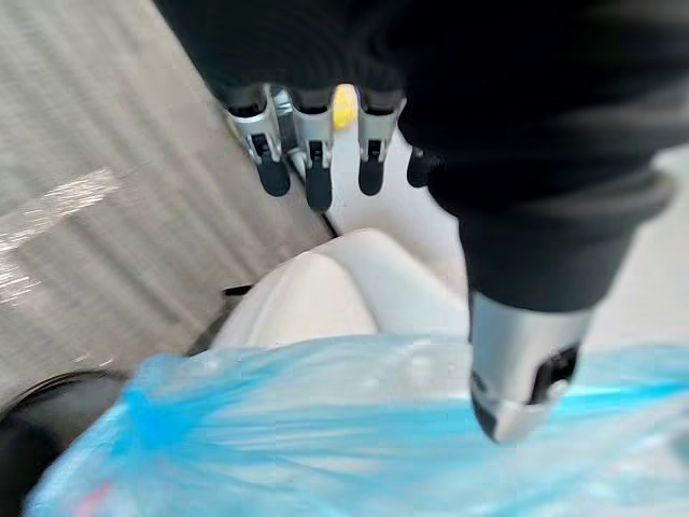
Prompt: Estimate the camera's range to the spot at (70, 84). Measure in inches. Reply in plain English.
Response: The spot at (70, 84) lies at roughly 30.0 inches from the camera.

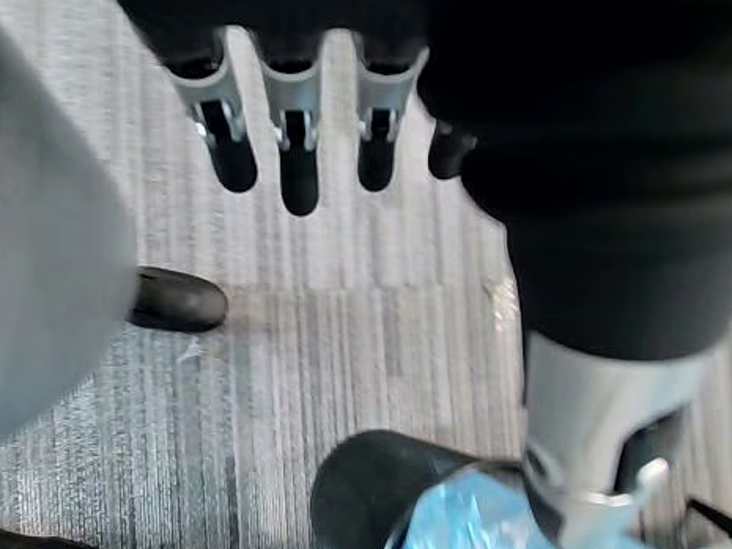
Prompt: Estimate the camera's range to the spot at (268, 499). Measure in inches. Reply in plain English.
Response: The spot at (268, 499) lies at roughly 21.4 inches from the camera.

